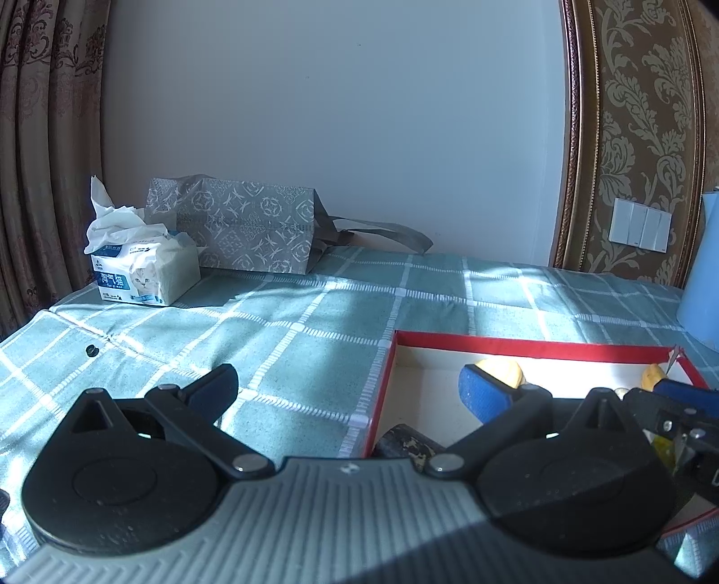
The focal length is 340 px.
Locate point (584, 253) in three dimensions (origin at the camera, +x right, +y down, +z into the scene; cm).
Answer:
(47.3, -6.3, 54.7)

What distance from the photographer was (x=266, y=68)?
63.5cm

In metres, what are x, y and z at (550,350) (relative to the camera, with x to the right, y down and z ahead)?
(0.179, 0.058, 0.254)

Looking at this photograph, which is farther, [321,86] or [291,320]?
[321,86]

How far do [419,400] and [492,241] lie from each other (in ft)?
1.69

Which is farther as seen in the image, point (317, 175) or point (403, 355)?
point (317, 175)

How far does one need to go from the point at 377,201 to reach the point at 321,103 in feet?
0.81

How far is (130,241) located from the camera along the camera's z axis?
14.25 inches

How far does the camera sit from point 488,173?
0.61 meters

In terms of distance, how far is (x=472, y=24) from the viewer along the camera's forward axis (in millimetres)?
490

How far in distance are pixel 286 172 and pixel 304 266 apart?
37.2cm

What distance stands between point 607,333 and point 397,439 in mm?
329

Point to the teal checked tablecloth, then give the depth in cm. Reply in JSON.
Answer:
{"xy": [292, 324], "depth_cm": 34.6}

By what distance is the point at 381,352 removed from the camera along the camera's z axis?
0.31 metres

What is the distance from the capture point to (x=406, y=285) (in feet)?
1.43

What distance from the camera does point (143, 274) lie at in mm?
350

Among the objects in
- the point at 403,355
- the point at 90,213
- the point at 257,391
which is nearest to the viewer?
the point at 257,391

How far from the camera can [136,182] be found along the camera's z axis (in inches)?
32.66
